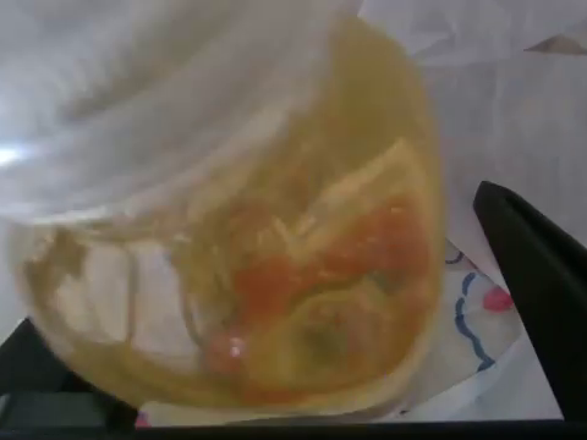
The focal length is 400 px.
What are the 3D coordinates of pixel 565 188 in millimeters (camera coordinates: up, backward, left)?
(10, -128, -86)

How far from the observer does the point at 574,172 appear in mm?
125

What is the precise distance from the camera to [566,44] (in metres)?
0.134

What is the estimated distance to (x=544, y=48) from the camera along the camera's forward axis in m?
0.140

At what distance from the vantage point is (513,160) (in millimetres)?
143

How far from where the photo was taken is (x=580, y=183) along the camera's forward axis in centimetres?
12.2

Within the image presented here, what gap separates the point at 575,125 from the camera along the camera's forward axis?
0.416 feet

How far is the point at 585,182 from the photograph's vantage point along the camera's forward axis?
0.397 feet

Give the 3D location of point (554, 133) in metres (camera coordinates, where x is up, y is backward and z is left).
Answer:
(0.029, -0.133, -0.086)

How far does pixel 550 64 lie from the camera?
139 mm

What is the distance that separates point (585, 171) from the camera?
12.1 centimetres

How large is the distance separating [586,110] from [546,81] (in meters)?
0.020

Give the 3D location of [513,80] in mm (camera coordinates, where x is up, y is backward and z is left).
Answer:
(51, -146, -80)
